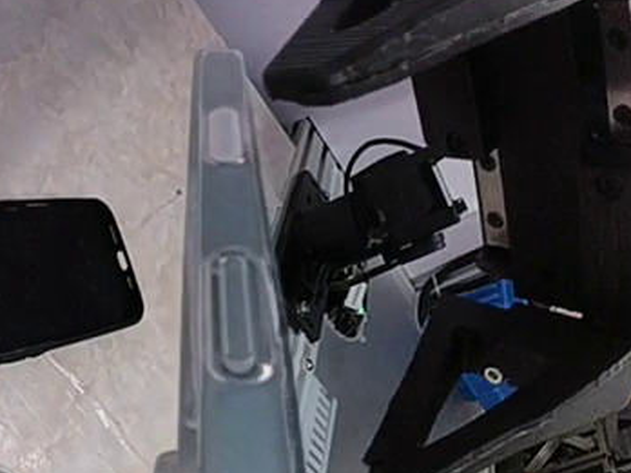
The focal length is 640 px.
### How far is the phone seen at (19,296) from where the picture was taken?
0.280m.

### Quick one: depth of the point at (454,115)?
0.168m.

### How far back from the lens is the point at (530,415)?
0.145m.

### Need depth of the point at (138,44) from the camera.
0.479m.

